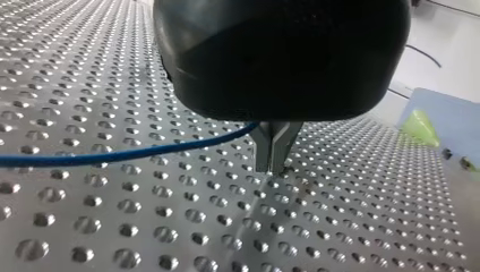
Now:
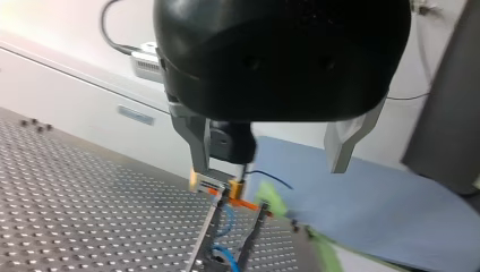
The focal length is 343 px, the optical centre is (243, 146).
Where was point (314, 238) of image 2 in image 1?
[470, 167]
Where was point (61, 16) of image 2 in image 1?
out of view
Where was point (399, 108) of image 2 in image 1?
out of view
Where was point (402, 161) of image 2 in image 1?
out of view
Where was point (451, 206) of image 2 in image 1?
out of view
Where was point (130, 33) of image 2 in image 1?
out of view
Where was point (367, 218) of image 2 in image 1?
out of view
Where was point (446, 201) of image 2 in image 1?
out of view
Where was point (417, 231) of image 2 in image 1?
out of view
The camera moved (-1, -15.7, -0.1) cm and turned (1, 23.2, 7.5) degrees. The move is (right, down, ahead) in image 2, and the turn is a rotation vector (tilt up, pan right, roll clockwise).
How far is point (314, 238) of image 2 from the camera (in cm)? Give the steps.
In image 1: (470, 167)
Lens distortion: small
Without the rotation = (470, 167) rotated by (-1, -23.2, -7.5) degrees = (307, 152)
Parallax in y = 152 - 238 = -86 px
Pixels from centre = 152 - 146 = 6 px
Depth = (focal length * move down - pixels from centre * move ahead) / parallax = (343 * (-15.7) - 6 * (-0.1)) / (-86) = (-5385.1 - (-0.6)) / (-86) = -5384.5 / (-86) = 62.6 cm
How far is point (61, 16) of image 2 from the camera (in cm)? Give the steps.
In image 1: out of view, so can't triangulate
Depth by eye ~ 127.2 cm
